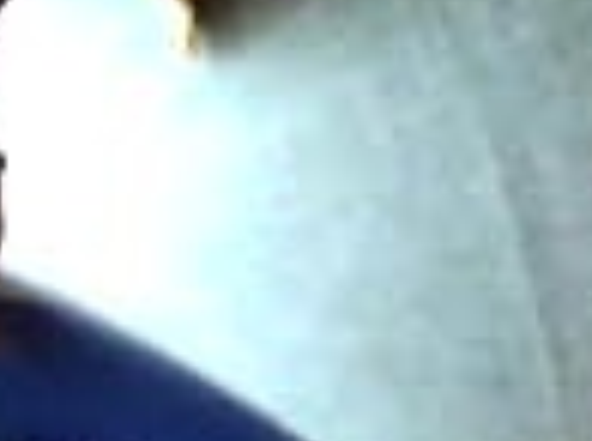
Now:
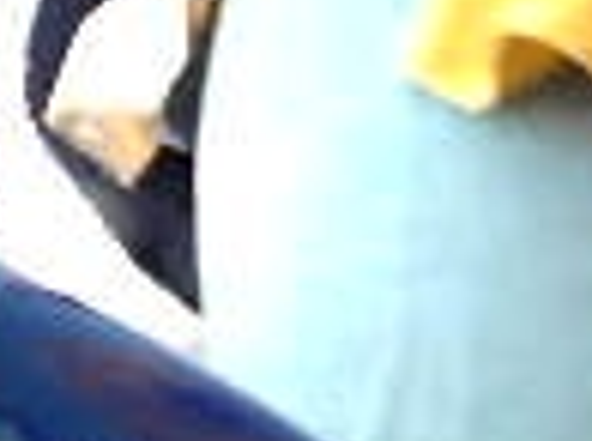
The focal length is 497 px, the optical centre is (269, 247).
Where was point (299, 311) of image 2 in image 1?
[29, 185]
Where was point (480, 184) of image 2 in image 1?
[55, 25]
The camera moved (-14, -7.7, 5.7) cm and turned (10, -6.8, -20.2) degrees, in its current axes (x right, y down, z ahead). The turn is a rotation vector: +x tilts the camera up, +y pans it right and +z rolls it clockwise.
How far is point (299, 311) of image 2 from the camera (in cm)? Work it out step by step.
Match in image 1: (29, 185)
Lens distortion: too large to triangulate
Estimated depth ≈ 30.9 cm
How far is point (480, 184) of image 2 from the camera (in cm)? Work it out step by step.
Match in image 1: (55, 25)
Lens distortion: too large to triangulate
Estimated depth ≈ 20.8 cm
